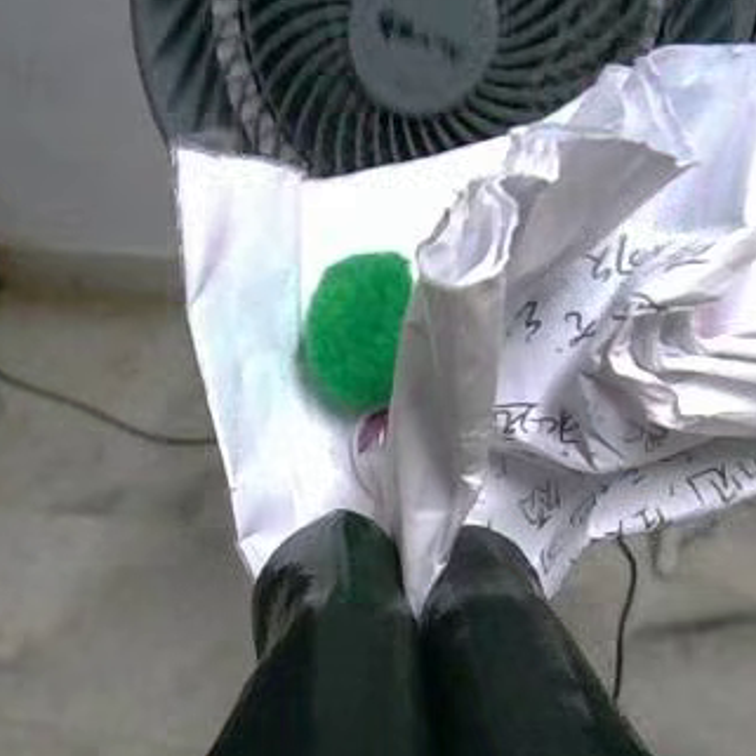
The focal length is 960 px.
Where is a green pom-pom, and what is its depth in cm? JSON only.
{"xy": [352, 328], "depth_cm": 11.7}
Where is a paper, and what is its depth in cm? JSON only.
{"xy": [677, 309], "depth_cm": 10.4}
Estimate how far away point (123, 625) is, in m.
1.009
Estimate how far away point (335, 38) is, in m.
0.415
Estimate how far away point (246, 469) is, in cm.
11.4
